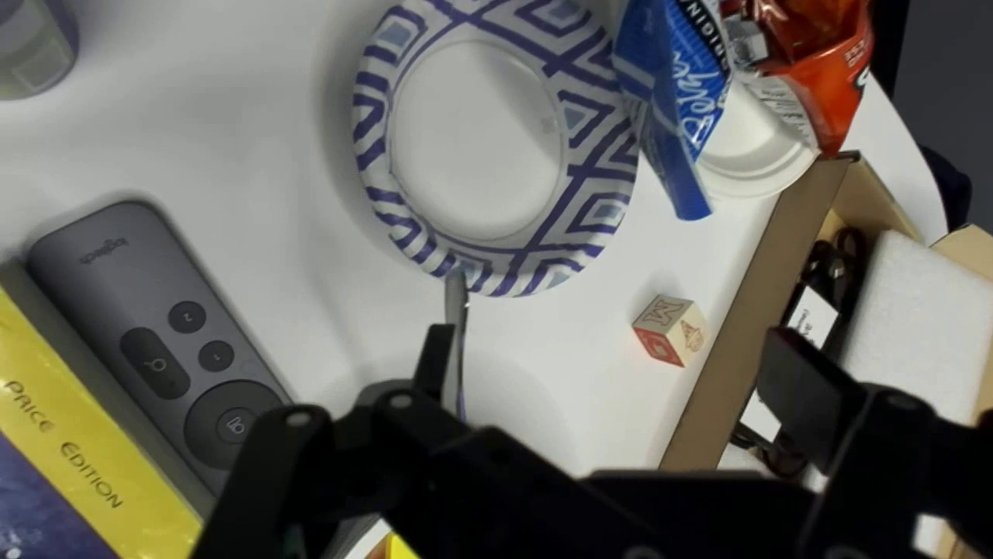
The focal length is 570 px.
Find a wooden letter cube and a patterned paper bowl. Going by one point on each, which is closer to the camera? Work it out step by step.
Wooden letter cube: at (672, 329), depth ≈ 33.2 cm
Patterned paper bowl: at (497, 267), depth ≈ 26.8 cm
Comparison: 26.8 < 33.2
Closer: patterned paper bowl
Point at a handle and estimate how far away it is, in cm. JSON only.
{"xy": [457, 298], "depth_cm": 18.1}
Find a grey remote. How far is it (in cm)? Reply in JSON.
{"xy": [155, 326], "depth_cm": 22.1}
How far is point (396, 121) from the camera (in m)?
0.265
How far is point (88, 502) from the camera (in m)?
0.186
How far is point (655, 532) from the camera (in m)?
0.074
